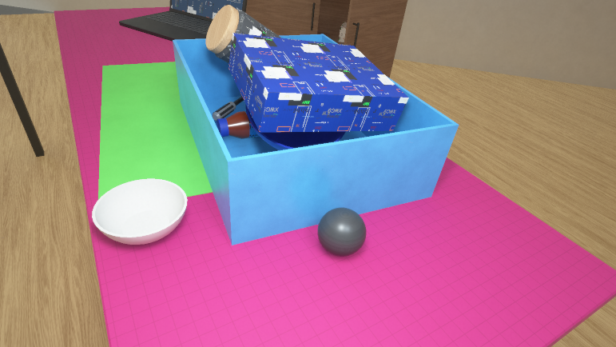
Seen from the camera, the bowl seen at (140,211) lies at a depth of 46 cm.
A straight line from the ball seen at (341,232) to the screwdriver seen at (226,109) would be 33 cm long.
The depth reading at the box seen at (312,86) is 46 cm.
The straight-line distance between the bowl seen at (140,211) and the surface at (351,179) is 27 cm.
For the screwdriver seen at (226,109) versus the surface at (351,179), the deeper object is the screwdriver seen at (226,109).
